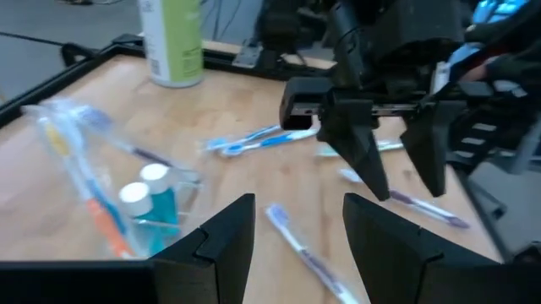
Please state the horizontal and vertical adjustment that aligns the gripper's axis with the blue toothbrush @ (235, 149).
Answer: 7.0 cm left, 8.3 cm down
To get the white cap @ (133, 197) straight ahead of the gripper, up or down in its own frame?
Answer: down
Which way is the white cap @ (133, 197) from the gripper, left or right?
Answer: left
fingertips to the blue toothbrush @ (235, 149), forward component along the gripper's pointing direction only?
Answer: 31.0 cm
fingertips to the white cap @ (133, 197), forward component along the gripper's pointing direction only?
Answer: 10.8 cm
